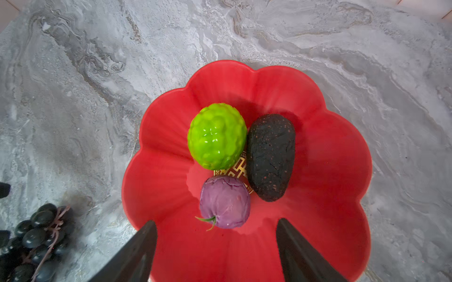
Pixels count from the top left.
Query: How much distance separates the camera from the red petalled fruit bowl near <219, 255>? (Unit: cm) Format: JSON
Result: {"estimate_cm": 17.9}
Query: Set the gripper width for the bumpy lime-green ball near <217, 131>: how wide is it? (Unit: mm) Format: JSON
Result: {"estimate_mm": 60}
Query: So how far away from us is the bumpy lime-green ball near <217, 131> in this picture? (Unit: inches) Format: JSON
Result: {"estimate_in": 6.1}
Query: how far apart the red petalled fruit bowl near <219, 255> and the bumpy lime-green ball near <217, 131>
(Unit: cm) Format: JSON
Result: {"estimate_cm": 13.2}
